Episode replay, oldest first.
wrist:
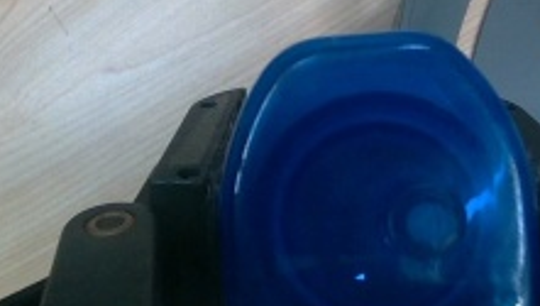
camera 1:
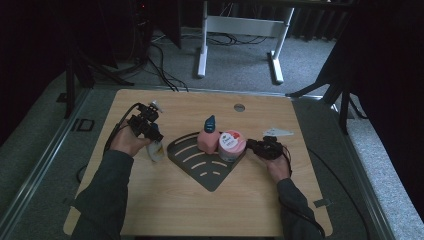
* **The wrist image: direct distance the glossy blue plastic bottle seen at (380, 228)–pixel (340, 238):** 0.6 cm
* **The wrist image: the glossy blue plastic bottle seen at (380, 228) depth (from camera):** 7.3 cm
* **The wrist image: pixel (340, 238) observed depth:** 7.4 cm
